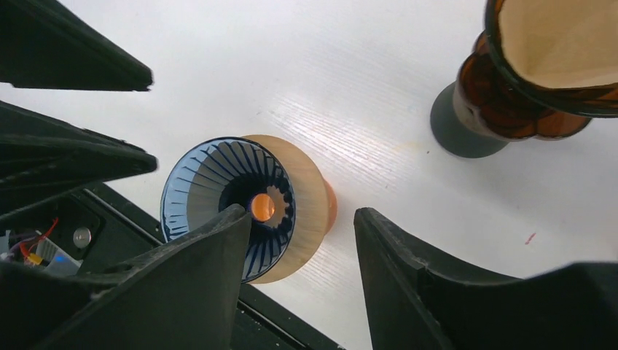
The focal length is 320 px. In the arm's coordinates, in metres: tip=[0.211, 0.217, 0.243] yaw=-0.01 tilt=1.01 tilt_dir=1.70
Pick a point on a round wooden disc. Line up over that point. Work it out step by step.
Round wooden disc: pixel (312, 198)
Going straight down, the gripper lands at: (330, 212)
Offset right in the picture ≈ -0.014 m
Offset up in the picture ≈ 0.011 m
Picture right, in the arm's axes = (cos(yaw), sin(yaw)) = (cos(-0.01), sin(-0.01)) = (1.000, -0.010)
Picture up, in the arm's axes = (-sin(yaw), cos(yaw)) = (0.010, 1.000)
Move = offset right * picture right + offset up * picture up = -0.014 * (1.000, -0.010) + 0.011 * (0.010, 1.000) = (-0.014, 0.011) m
Goal = tip + move = (0.211, 0.217) + (-0.014, 0.011) = (0.197, 0.228) m
Length of the move = sqrt((-0.014)^2 + 0.011^2) = 0.018 m
Lined up to begin with (within 0.02 m)? 0.018 < 0.02, so yes
